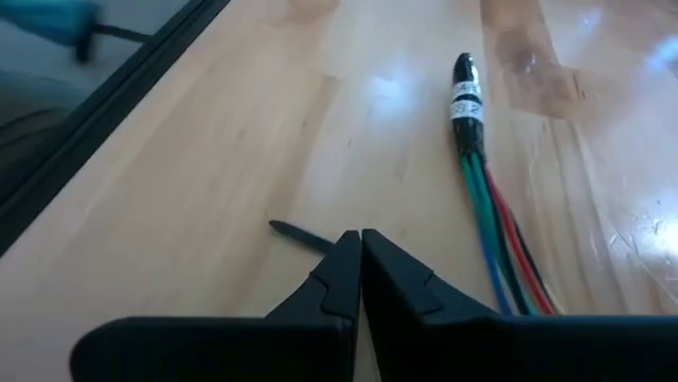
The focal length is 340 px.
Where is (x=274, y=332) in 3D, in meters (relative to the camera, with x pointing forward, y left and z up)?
(0.034, 0.006, -0.014)

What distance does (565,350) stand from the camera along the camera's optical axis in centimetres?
3.5

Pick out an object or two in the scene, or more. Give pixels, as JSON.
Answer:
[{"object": "small dark connector", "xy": [463, 86]}, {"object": "cables", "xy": [498, 244]}]

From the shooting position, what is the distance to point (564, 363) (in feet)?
0.12

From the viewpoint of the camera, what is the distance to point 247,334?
3.4cm

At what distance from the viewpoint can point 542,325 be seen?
0.04m

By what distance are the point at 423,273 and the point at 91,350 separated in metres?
0.06

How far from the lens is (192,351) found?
0.113ft

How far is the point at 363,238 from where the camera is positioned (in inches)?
3.87

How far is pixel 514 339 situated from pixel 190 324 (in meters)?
0.03

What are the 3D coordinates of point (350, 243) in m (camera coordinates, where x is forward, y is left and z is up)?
(0.092, -0.003, -0.014)

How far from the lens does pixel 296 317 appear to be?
58 millimetres

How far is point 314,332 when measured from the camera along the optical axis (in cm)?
3.4
